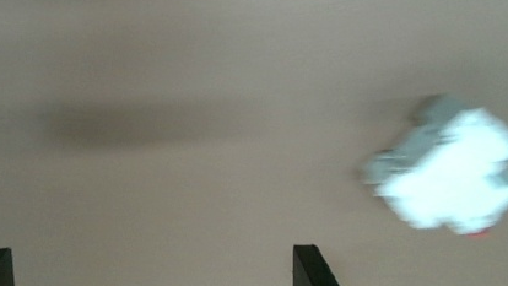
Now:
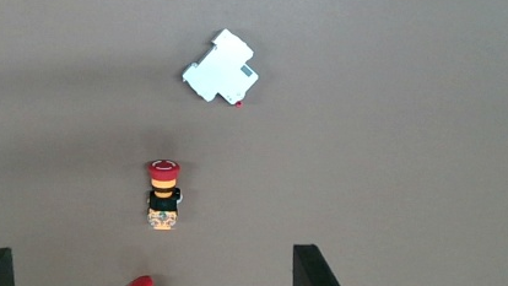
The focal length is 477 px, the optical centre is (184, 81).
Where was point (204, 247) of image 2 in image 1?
out of view
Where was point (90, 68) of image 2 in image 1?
[205, 162]
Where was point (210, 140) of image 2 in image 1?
[403, 270]
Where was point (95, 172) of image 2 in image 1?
out of view
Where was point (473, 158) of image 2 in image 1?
out of view
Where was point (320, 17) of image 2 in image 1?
out of view
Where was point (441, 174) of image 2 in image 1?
out of view
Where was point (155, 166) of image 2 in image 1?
out of view
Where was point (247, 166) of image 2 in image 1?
out of view
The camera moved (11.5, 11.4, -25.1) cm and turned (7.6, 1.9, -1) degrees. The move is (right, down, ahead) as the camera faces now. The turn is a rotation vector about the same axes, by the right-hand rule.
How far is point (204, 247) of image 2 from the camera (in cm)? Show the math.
In image 1: out of view, so can't triangulate
Depth ≈ 59.5 cm
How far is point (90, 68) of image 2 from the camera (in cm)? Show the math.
In image 1: (205, 162)
Lens distortion: small
Without the rotation = (205, 162) rotated by (-7.6, -1.9, 1) degrees = (188, 229)
Shift in y = 229 − 68 = 161 px
Pixels from centre = 229 − 81 = 148 px
Depth = (focal length × move down − pixels from centre × move ahead) ÷ shift = (477 × 11.4 − 148 × (-25.1)) ÷ 161 = (5437.8 − (-3714.8)) ÷ 161 = 9152.6 ÷ 161 = 56.8 cm
